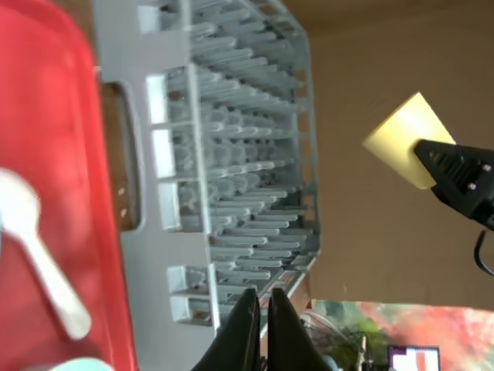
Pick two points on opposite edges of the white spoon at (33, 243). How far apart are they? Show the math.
Physical size ≈ 15.2 cm
Endpoints: (0, 168), (76, 339)
Size in the image = √((76 - 0)² + (339 - 168)²) = 187 px
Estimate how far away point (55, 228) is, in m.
0.276
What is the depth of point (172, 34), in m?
0.298
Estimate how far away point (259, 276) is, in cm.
48.4
